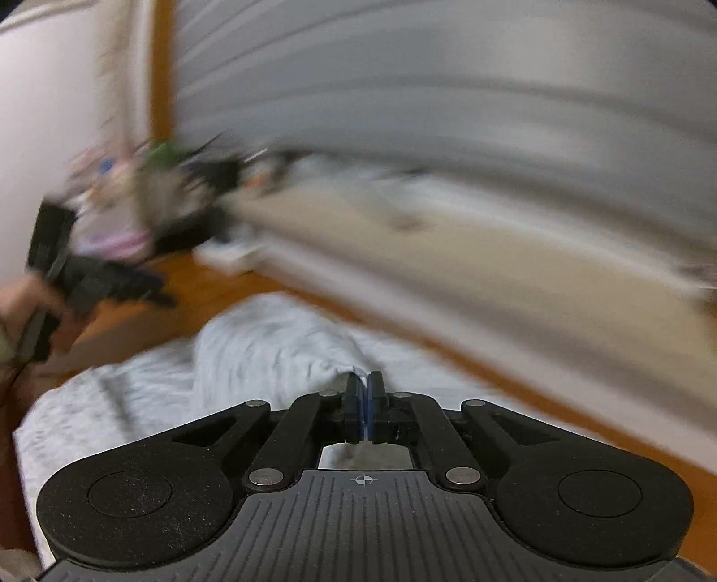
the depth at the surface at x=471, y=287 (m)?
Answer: Around 0.251 m
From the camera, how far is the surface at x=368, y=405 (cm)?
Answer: Around 10.0 cm
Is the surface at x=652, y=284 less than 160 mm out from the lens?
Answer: No
